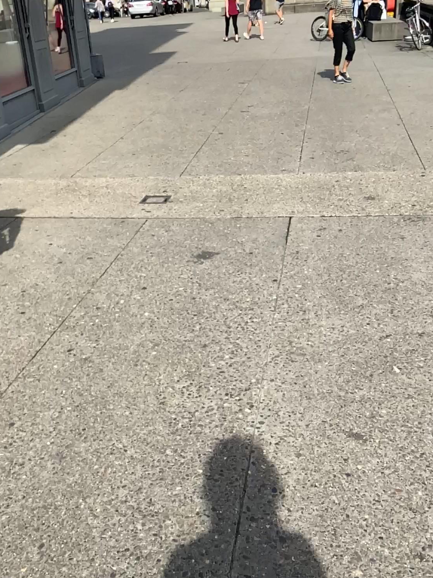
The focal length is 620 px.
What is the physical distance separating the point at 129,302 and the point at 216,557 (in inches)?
71.5

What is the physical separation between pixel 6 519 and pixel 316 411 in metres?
1.20

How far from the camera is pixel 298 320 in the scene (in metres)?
3.14

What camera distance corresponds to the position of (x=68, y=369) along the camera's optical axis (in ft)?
9.18

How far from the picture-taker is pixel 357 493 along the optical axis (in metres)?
2.04

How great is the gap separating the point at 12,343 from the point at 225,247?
1595 mm

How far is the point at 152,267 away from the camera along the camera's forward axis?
152 inches

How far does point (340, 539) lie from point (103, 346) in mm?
1526

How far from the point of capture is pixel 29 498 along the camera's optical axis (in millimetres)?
2064

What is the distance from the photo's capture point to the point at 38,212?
16.3 ft

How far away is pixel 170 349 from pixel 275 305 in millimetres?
676

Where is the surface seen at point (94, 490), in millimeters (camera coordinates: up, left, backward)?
(-682, 414, -2093)

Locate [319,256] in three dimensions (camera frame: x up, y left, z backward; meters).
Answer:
(0.20, -0.64, -3.90)

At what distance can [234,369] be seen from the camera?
2749 millimetres

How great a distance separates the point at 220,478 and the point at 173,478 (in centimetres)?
16

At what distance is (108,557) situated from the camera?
6.00ft

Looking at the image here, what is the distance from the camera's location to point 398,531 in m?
1.88

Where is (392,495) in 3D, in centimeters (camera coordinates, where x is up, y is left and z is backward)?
(-67, -57, -201)
